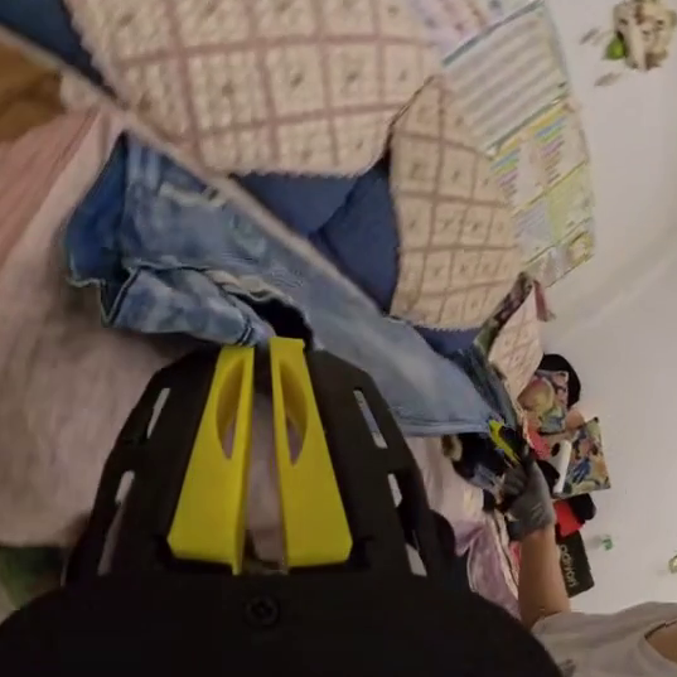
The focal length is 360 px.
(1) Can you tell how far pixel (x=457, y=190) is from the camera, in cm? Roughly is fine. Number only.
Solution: 125
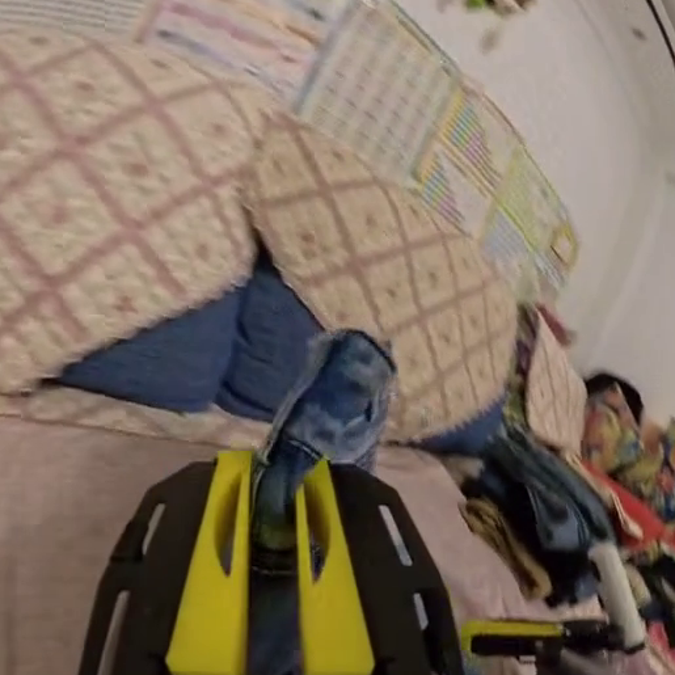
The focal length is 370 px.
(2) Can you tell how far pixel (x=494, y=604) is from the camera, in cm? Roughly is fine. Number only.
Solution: 62
